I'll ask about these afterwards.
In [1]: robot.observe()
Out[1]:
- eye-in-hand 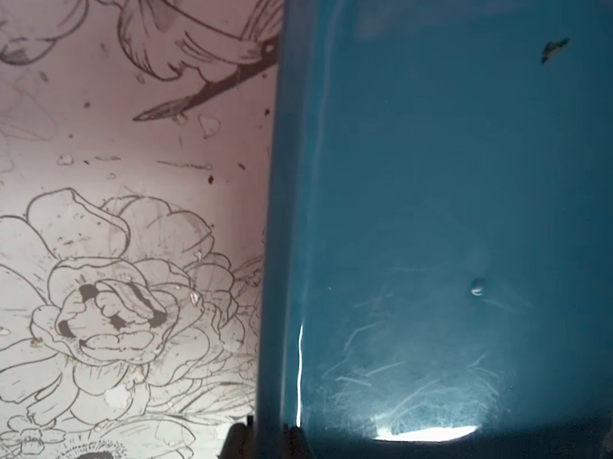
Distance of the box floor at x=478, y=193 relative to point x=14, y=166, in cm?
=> 15.3
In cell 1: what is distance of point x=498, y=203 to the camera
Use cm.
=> 13.8
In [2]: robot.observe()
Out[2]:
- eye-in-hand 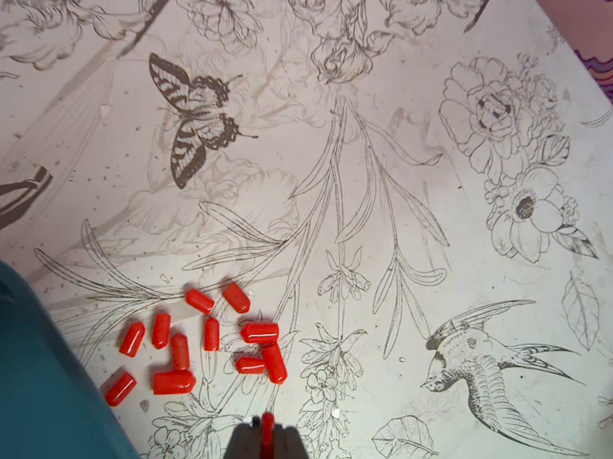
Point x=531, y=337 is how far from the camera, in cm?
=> 32.5
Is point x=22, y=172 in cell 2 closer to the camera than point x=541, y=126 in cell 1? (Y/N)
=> N
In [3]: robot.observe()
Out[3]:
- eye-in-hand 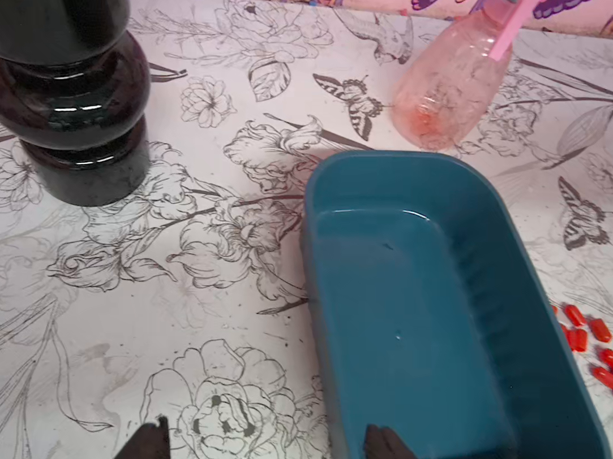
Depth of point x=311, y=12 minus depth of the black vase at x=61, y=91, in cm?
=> 26.2
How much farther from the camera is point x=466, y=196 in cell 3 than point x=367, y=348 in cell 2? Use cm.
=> 6.6
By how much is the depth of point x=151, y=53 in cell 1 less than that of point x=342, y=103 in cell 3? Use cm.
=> 29.9
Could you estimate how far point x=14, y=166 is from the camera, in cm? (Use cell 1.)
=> 11.4
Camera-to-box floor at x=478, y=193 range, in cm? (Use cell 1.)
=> 13.6
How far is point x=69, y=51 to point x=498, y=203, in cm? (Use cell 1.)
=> 14.5
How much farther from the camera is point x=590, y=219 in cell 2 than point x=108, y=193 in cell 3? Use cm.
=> 9.7
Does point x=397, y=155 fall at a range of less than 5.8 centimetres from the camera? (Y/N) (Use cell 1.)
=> N
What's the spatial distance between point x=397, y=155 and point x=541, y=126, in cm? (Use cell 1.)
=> 4.9
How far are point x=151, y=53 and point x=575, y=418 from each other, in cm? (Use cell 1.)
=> 21.3
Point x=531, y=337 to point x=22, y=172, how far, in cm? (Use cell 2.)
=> 38.1
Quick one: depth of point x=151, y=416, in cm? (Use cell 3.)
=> 23.5
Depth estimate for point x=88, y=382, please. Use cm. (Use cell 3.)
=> 23.2
